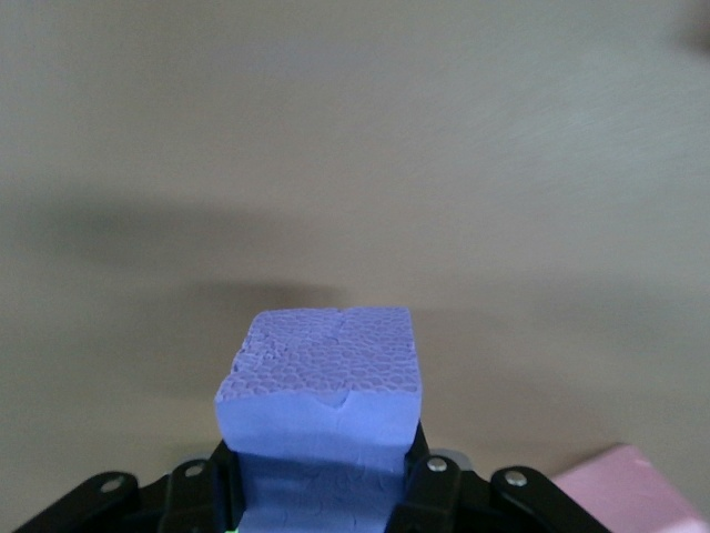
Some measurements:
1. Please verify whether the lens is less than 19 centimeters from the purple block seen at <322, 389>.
yes
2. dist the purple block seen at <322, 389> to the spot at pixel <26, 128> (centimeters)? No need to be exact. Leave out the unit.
23
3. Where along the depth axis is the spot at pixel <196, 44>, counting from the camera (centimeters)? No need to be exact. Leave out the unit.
22
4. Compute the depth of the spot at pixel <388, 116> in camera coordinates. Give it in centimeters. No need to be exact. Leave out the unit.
23
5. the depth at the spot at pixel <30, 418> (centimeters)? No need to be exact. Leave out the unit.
27
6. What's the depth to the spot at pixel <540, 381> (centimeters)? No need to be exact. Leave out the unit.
26
